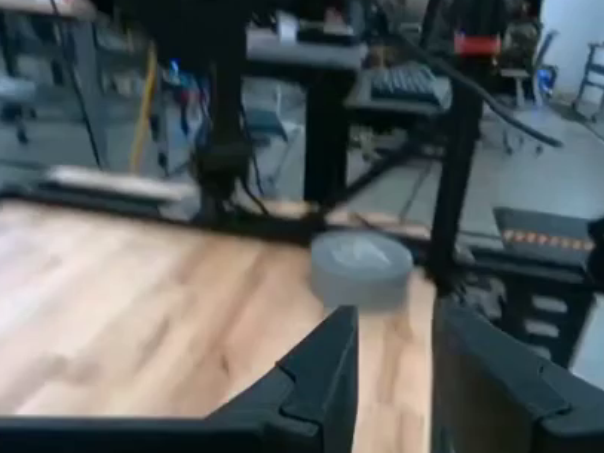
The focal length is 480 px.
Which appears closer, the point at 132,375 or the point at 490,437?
the point at 490,437

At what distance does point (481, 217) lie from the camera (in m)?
2.768

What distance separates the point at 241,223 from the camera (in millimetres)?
802

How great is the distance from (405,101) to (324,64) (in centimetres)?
20.0

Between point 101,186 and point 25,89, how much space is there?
2978 millimetres

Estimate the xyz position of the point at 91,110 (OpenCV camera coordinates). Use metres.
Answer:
(-1.215, -0.670, 2.954)

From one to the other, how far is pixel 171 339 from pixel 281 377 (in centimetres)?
51.5

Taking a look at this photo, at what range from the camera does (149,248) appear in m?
0.744

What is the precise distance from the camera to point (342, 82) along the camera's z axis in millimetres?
1084

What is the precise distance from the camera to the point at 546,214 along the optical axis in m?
2.866

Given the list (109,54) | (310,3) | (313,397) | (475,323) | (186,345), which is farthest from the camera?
(109,54)

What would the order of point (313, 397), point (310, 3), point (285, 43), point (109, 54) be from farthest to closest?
point (109, 54)
point (285, 43)
point (310, 3)
point (313, 397)

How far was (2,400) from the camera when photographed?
46.3cm

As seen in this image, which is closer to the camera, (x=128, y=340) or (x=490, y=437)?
(x=490, y=437)

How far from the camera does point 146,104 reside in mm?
1283

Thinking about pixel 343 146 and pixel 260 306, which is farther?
pixel 343 146

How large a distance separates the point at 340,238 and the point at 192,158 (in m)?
0.261

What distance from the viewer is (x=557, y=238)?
253.6 cm

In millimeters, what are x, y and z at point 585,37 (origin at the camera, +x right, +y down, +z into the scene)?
(2959, -1974, 4791)

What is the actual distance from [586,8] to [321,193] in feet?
16.257

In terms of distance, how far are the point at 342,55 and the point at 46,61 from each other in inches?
127.11

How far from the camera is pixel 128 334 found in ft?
1.826

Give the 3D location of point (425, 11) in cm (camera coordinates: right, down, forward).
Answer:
(6.1, -10.6, 23.6)
